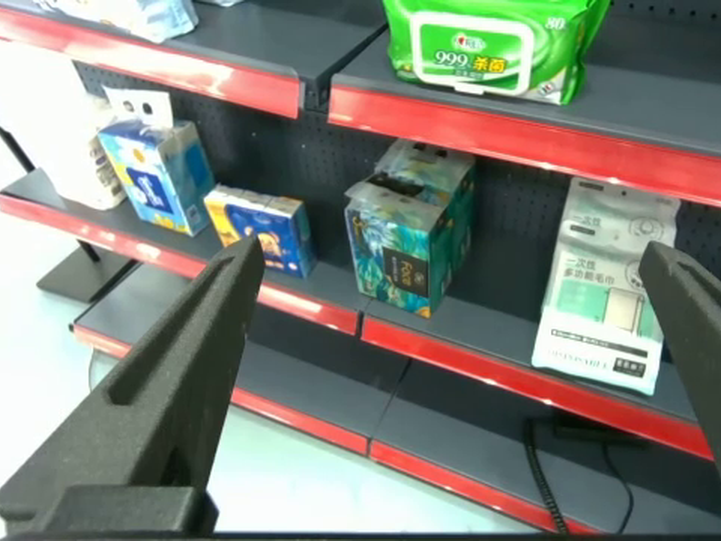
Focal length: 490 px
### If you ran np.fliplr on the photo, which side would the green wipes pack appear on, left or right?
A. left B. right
A.

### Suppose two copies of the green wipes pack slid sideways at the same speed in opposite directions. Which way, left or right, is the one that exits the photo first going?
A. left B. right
B.

